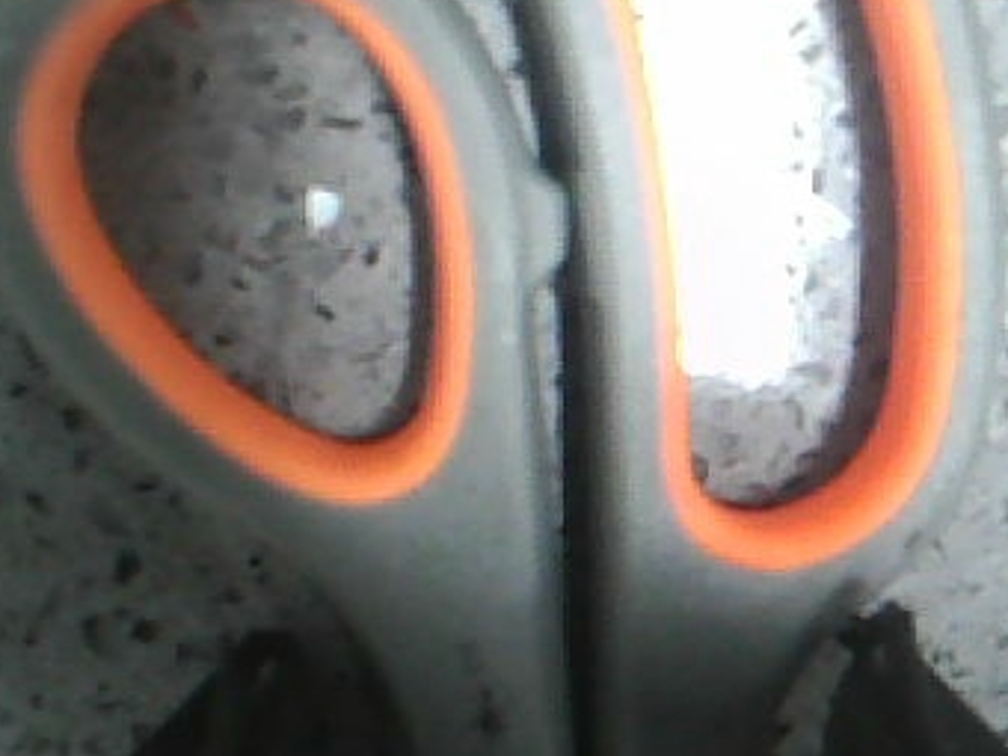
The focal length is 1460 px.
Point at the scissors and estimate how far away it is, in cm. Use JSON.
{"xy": [588, 680], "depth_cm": 12.3}
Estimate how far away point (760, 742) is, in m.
0.123
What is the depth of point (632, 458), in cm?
11.9
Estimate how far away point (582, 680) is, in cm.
12.3
